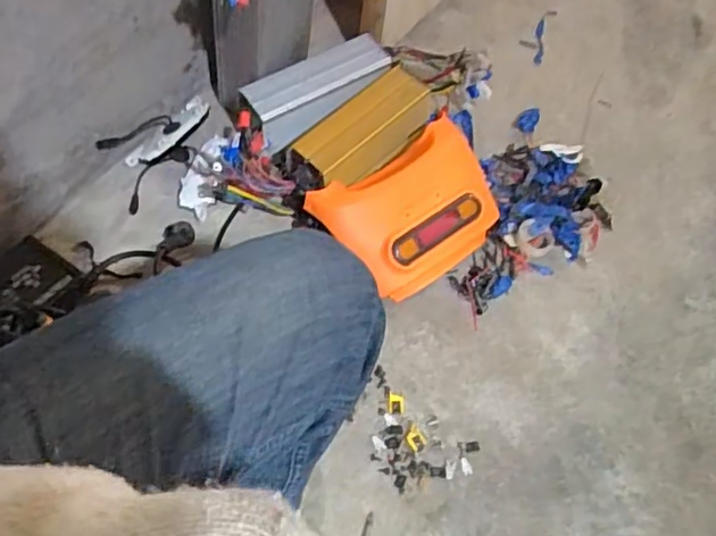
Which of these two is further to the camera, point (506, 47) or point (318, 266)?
point (506, 47)

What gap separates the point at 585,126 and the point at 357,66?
41.7cm

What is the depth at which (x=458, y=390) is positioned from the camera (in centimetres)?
88.1

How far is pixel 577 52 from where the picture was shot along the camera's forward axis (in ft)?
4.115

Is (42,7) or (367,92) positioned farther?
(367,92)

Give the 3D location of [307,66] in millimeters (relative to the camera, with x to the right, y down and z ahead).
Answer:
(-77, -309, 1028)

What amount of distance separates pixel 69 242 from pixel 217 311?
633 mm

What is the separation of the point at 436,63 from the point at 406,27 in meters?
0.163

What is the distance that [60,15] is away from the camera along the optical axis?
81.7cm

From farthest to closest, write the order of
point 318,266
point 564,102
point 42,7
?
point 564,102 > point 42,7 > point 318,266

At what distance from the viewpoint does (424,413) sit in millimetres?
854

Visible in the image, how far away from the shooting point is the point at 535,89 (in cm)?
119.5

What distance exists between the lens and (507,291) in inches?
37.74

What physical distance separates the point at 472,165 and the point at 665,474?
0.481 metres

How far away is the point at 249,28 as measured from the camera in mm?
1033

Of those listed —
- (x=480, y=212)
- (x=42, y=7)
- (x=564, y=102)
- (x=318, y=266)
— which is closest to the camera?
(x=318, y=266)

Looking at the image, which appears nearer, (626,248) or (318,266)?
(318,266)

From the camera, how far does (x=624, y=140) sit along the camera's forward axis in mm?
1149

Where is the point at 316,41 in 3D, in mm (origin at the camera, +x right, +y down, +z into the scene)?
(-82, -445, 1319)

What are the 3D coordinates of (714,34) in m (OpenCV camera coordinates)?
(0.671, -0.440, 1.265)

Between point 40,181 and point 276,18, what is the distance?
419 millimetres

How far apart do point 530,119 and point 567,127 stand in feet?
0.217

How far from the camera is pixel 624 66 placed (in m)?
1.240
